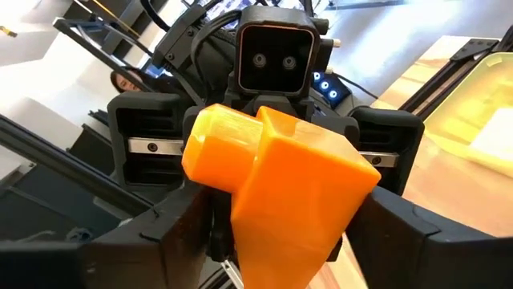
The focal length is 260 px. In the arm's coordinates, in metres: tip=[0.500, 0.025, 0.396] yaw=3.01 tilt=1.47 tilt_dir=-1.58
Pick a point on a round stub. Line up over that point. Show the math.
Round stub: pixel (216, 148)
Where the gripper would land: below the picture
Gap right in the picture ≈ 0.009 m
Gap up in the picture ≈ -0.020 m, ignoring height (the point only appears above the landing spot because of the viewpoint)
Picture right, in the arm's axes = (cos(yaw), sin(yaw)) = (cos(3.01), sin(3.01)) = (-0.991, 0.131)
Picture up, in the arm's axes = (-sin(yaw), cos(yaw)) = (-0.131, -0.991)
Move = gap right × picture right + gap up × picture up = 0.009 × (-0.991, 0.131) + (-0.020) × (-0.131, -0.991) = (-0.006, 0.021) m
Target = tip + move = (0.500, 0.025) + (-0.006, 0.021) = (0.494, 0.046) m
Length of the move = √((-0.006)² + 0.021²) = 0.022 m
Lined up before moving (within 0.02 m)? 0.022 ≥ 0.02, so no
